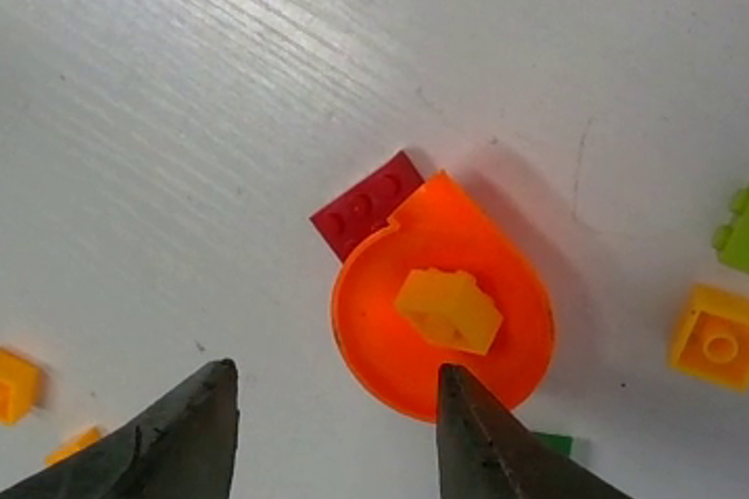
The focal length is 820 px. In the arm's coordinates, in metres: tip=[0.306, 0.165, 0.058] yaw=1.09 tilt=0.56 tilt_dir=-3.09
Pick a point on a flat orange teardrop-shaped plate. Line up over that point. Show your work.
Flat orange teardrop-shaped plate: at (378, 335)
Where the gripper would land: (386, 308)
Error right in the image ≈ -0.002 m
Error up in the image ≈ -0.007 m
Image right, in the arm's axes = (cos(yaw), sin(yaw)) = (cos(1.09), sin(1.09)) = (0.462, 0.887)
Image up, in the arm's axes = (-sin(yaw), cos(yaw)) = (-0.887, 0.462)
Move = error right × image right + error up × image up = -0.002 × (0.462, 0.887) + (-0.007) × (-0.887, 0.462) = (0.005, -0.005) m
Goal = tip + move = (0.306, 0.165) + (0.005, -0.005) = (0.311, 0.160) m
Length of the move = √(0.005² + (-0.005)²) = 0.007 m
Lined up already (within 0.02 m)? 0.007 < 0.02, so yes
